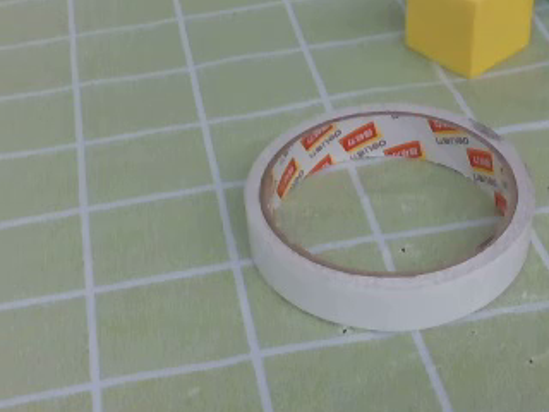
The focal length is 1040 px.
nearer the camera, the spot at pixel (12, 328) or the spot at pixel (62, 186): the spot at pixel (12, 328)
true distance the spot at pixel (304, 325) to the spot at pixel (163, 387): 5cm
viewer distance to the spot at pixel (187, 261): 35cm
point-to-point distance the spot at pixel (187, 261)–the spot at pixel (12, 328): 6cm
the spot at pixel (304, 325) compared to the spot at pixel (66, 19), nearer: the spot at pixel (304, 325)
camera depth of the spot at pixel (476, 258): 32cm
camera range to the spot at pixel (163, 387): 31cm
direct distance the spot at pixel (476, 258)–the spot at pixel (66, 19): 25cm
